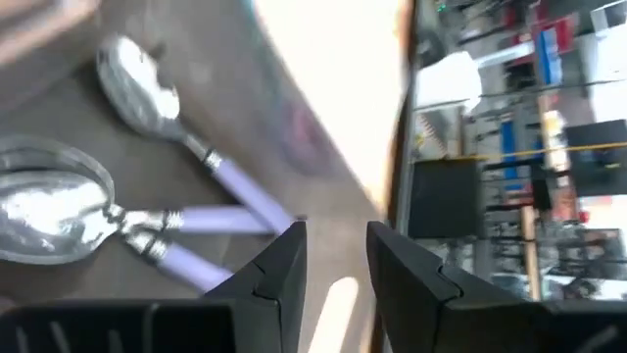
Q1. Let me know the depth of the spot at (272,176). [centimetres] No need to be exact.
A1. The spot at (272,176) sits about 26 centimetres away.

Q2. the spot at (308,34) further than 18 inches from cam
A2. No.

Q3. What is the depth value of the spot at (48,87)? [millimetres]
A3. Depth: 144 millimetres.

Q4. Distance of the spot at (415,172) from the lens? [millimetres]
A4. 2564 millimetres, roughly.

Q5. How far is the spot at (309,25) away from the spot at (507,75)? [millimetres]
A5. Best guess: 5671 millimetres.

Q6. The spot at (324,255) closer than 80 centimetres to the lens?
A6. Yes.

